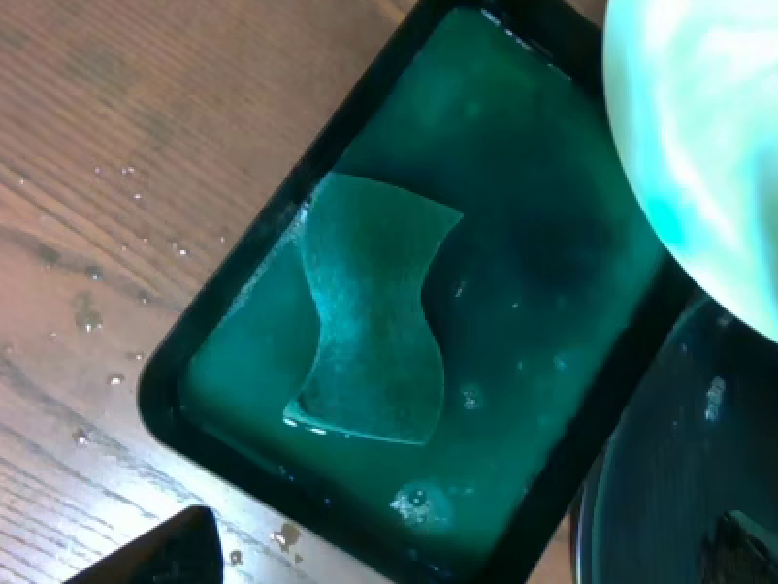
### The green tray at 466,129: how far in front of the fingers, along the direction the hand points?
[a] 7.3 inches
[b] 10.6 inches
b

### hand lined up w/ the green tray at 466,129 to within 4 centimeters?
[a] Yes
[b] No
a

